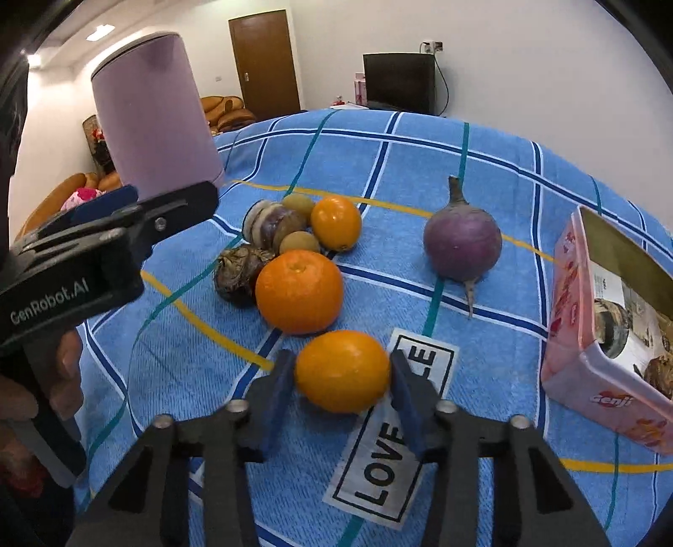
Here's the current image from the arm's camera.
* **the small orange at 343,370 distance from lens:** 0.094 meters
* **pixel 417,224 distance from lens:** 0.195 meters
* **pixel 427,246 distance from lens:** 0.148 meters
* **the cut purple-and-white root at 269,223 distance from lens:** 0.162 meters
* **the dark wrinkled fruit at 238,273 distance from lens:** 0.145 meters
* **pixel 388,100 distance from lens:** 1.497 meters
